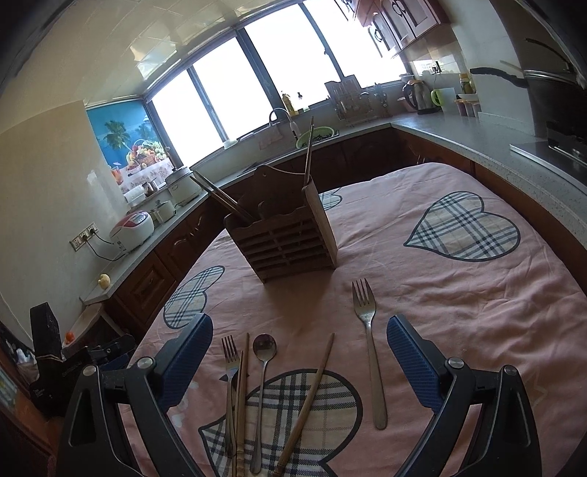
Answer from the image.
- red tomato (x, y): not visible
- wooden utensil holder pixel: x=283, y=239
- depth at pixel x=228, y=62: 1.467 meters
